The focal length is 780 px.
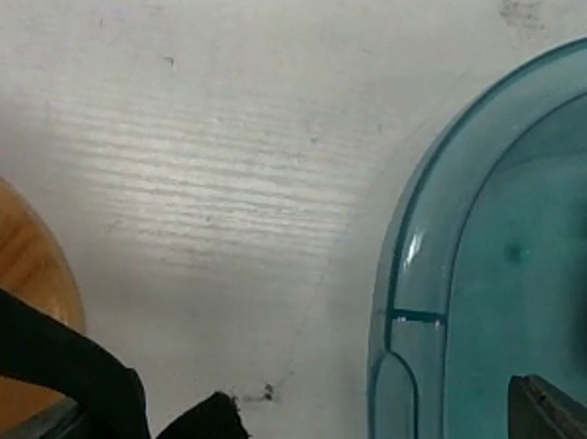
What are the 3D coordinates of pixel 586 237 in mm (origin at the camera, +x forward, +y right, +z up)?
(291, 113, -7)

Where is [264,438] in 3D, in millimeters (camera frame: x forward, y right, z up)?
(281, -10, -80)

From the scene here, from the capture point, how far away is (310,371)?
0.283m

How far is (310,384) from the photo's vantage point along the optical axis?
0.282 metres

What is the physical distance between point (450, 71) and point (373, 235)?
2.65 inches

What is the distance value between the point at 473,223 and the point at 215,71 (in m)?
0.109

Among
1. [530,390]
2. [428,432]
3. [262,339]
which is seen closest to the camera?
[530,390]

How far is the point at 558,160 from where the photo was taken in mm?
287

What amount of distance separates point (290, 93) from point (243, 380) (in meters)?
0.106

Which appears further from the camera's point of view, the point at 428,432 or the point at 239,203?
the point at 239,203

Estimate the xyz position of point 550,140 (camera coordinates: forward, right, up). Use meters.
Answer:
(0.270, 0.091, 0.028)

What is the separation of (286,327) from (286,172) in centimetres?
5.7

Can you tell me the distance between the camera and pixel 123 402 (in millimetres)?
134

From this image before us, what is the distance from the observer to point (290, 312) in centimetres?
28.3

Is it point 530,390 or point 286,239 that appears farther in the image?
point 286,239

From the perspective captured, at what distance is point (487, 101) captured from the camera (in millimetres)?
208

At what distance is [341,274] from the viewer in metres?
0.285

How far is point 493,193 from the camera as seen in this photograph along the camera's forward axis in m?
0.289

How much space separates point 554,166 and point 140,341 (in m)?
0.166

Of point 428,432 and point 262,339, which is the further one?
point 262,339

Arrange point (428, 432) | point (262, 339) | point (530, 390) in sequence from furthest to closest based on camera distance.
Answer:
1. point (262, 339)
2. point (428, 432)
3. point (530, 390)

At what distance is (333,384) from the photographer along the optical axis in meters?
0.283

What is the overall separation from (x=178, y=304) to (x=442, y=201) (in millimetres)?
116
